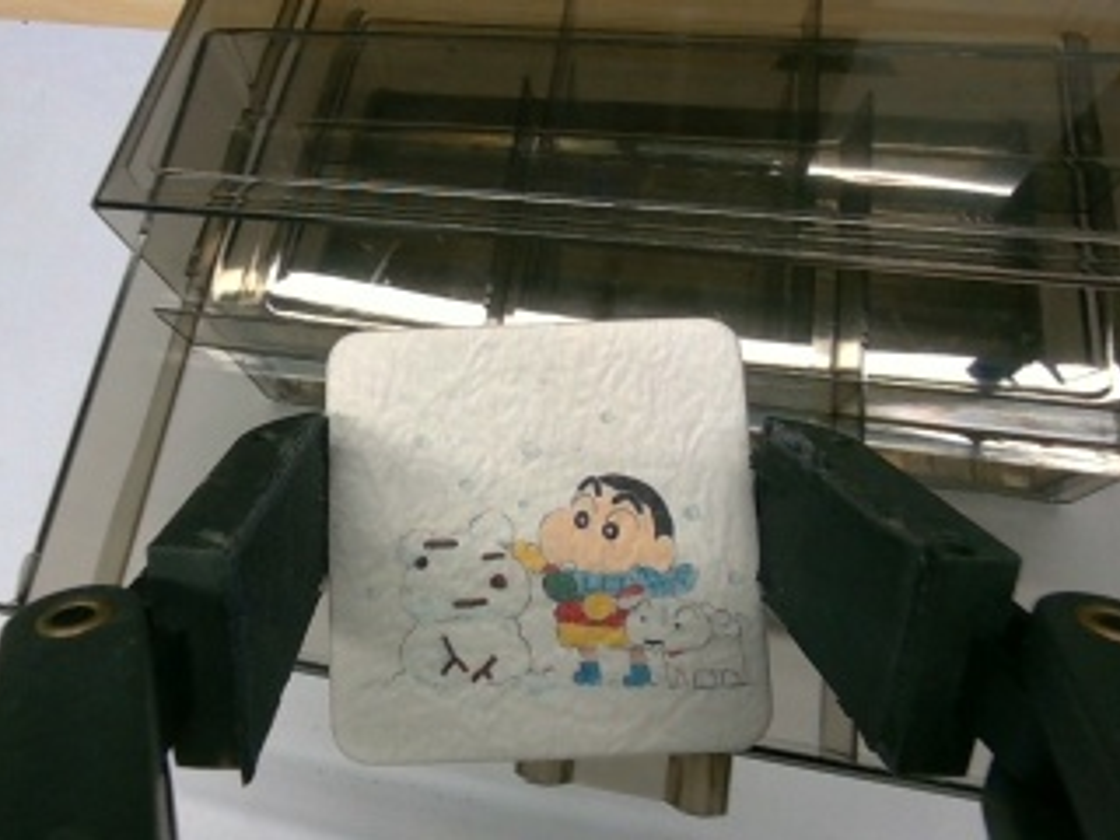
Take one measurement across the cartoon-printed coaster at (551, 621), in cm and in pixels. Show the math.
True size: about 5.0 cm
Opposite edges: (536, 326), (553, 756)
Size in the image = sqrt((553 - 536)^2 + (756 - 326)^2) = 430 px
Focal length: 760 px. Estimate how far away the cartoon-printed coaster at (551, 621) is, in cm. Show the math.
Distance from the camera = focal length * true size / size in the image = 760 * 5.0 / 430 = 8.8 cm
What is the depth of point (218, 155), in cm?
17.4
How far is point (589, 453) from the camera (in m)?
0.093
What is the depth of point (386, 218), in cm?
15.0
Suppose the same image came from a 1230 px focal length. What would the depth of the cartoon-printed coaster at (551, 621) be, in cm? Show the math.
Distance from the camera = focal length * true size / size in the image = 1230 * 5.0 / 430 = 14.3 cm
